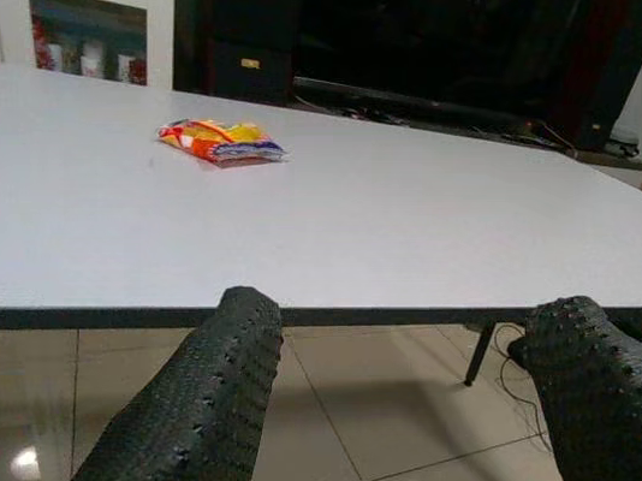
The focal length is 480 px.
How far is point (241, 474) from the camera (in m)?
0.075
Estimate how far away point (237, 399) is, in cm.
7.3
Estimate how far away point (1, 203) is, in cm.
34.0
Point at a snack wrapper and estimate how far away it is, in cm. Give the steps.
Pixel: (220, 143)
Edges: (160, 139), (281, 147)
Apparent size = √((281 − 160)² + (147 − 139)²) = 121 px
Actual size ≈ 13.6 cm
Depth = focal length × actual size / apparent size = 480 × 13.6 / 121 = 54.0 cm
